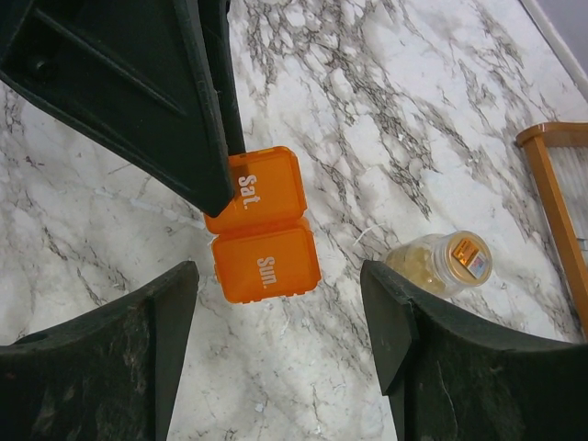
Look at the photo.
Do you know how wide the small orange box at (274, 264) is? -> Roughly 2.4 centimetres
how long is the small orange box at (274, 264) -> Roughly 3.8 centimetres
The small orange box at (274, 264) and the jar at (442, 264): which one is nearer to the camera? -> The small orange box
